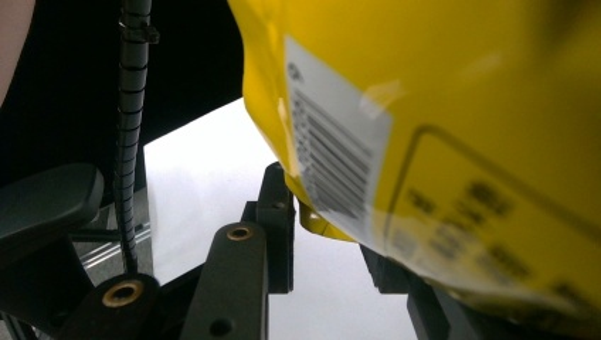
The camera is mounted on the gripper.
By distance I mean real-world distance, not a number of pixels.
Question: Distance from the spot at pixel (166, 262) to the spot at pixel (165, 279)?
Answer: 0.7 inches

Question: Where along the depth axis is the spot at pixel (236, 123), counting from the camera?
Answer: 15.2 inches

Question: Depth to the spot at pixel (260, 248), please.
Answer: 2.8 inches

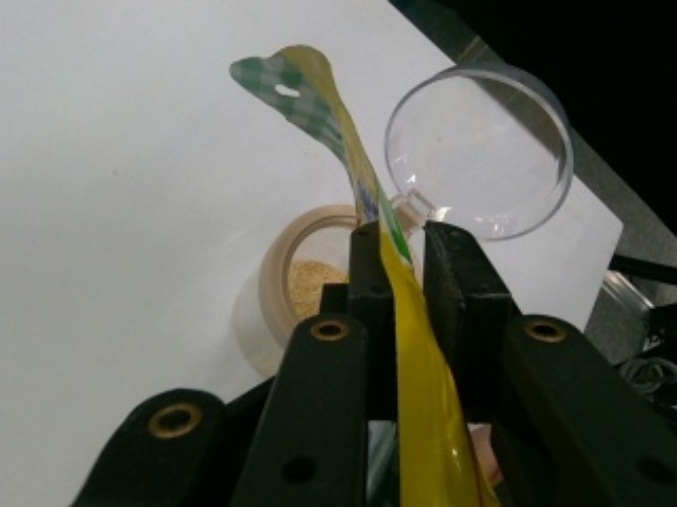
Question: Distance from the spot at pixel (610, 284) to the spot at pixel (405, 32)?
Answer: 50.4 inches

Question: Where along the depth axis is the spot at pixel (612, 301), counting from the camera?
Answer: 54.6 inches

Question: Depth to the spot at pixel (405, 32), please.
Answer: 16.2 inches

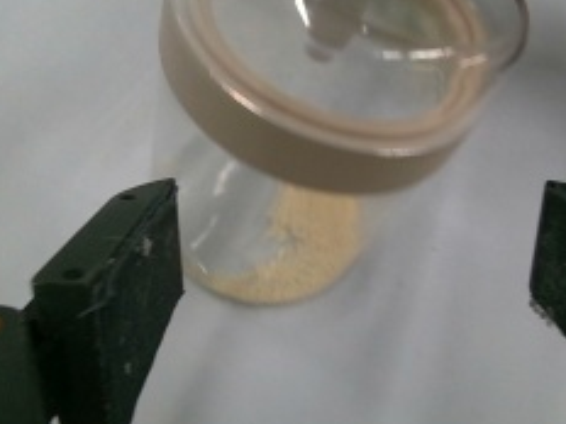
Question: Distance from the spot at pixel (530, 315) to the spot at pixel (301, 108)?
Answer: 6.0 inches

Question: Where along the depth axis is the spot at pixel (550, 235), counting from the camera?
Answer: 3.8 inches

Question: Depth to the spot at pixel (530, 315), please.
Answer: 8.1 inches

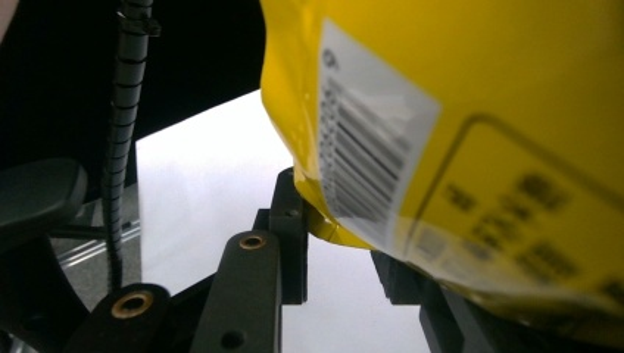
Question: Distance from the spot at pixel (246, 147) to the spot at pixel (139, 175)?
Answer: 4.9 inches

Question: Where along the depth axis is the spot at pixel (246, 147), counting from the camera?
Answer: 13.4 inches

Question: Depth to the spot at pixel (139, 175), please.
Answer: 13.8 inches

